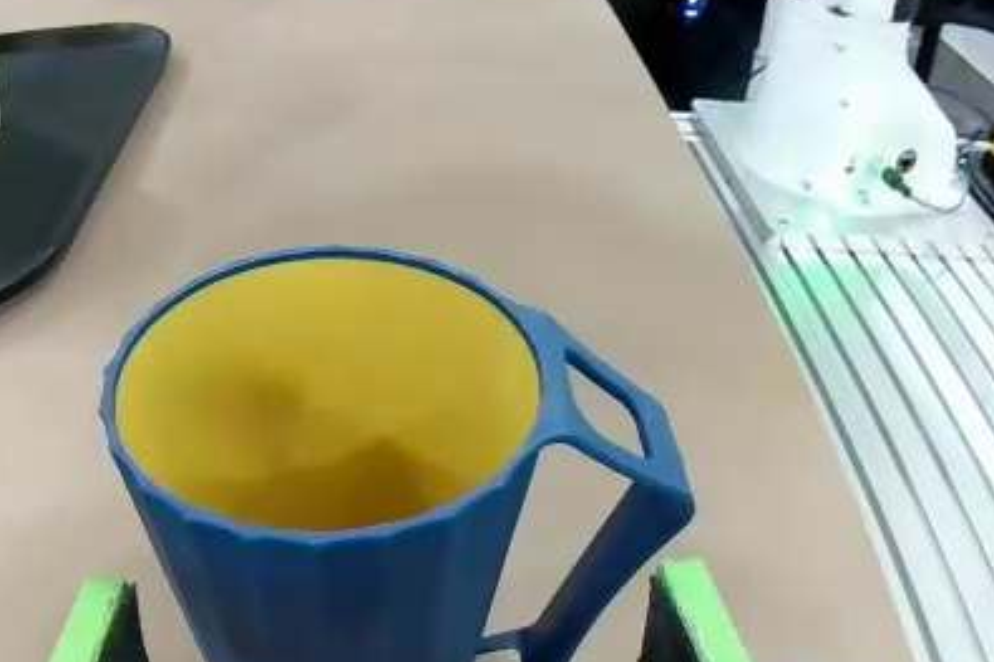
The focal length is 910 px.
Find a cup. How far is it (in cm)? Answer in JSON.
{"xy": [330, 419], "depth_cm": 20.5}
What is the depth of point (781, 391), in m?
0.324
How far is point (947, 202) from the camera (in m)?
0.654
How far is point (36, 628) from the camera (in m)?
0.244
